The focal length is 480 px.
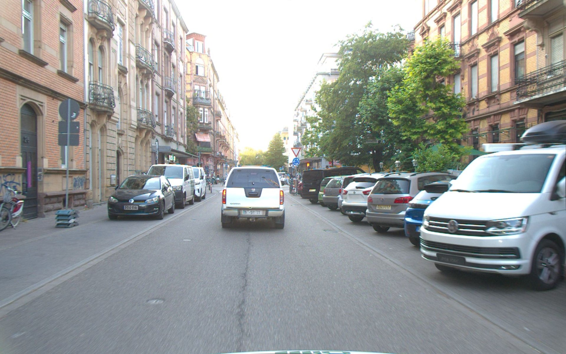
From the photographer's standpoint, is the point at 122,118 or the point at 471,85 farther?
the point at 471,85

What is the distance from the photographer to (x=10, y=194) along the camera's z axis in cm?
1238

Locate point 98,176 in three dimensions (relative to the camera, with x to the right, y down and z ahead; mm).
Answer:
(-8573, 93, 21558)

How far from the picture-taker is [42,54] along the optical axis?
1590 centimetres

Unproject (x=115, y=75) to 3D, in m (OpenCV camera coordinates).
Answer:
(-8.61, -4.71, 23.82)

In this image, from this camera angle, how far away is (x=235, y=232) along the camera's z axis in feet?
42.6

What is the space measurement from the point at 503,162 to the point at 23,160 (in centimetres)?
1349

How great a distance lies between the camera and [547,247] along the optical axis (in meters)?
6.39

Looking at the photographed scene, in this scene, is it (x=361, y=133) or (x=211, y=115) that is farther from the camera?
(x=211, y=115)

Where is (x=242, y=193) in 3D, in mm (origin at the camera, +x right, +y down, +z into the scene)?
(-1228, 500, 12944)

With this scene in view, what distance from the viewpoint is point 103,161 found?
22767mm

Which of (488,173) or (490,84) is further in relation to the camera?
(490,84)

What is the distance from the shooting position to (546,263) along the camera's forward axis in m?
6.40

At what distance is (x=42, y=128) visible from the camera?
1601cm

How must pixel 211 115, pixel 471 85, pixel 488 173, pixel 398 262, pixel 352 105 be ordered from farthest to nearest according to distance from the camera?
1. pixel 211 115
2. pixel 352 105
3. pixel 471 85
4. pixel 398 262
5. pixel 488 173

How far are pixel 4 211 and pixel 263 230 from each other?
6.80 m

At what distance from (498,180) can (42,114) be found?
47.2 feet

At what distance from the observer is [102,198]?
22.8m

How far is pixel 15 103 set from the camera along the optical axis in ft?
46.2

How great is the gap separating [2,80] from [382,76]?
22996 millimetres

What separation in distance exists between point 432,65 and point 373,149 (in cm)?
1339

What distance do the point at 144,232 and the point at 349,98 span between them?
1043 inches

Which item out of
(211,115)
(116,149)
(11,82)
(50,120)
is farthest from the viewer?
(211,115)
